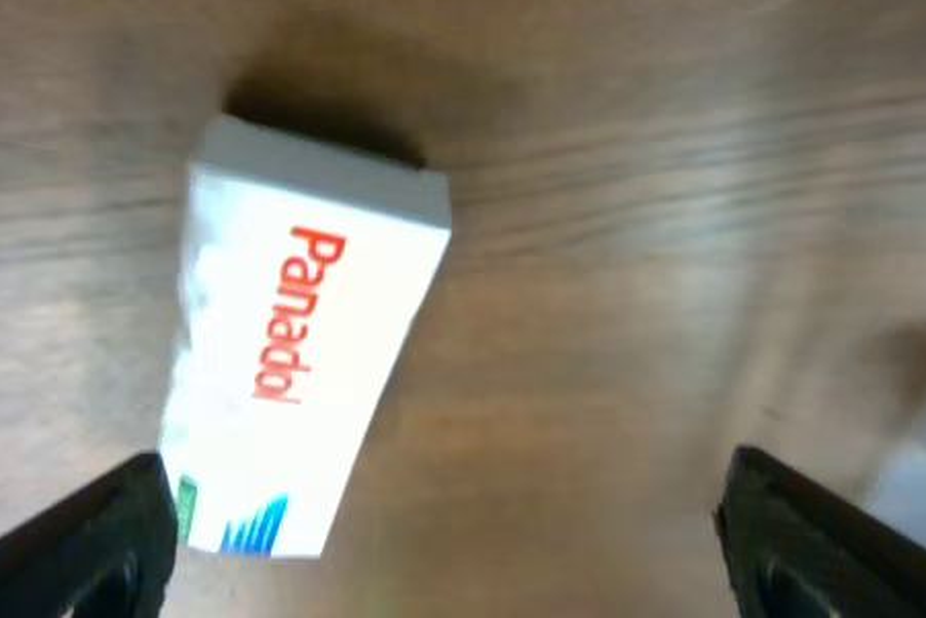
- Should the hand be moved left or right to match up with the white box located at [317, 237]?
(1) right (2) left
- 2
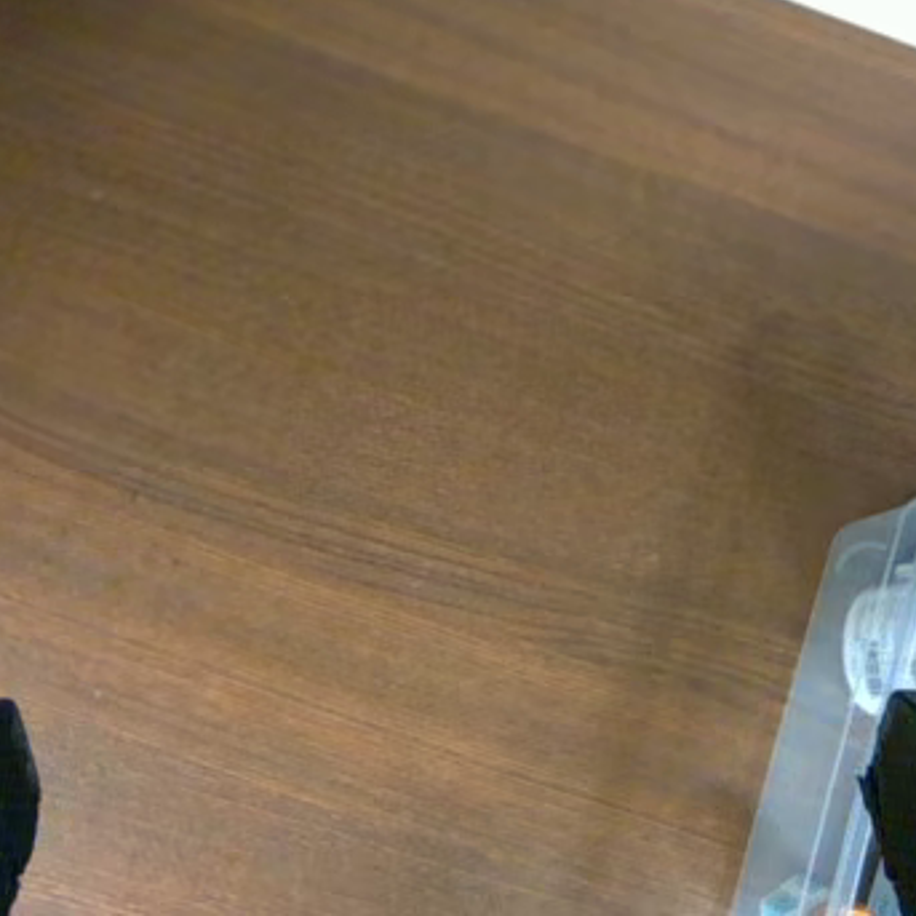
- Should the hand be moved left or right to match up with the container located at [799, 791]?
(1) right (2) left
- 1
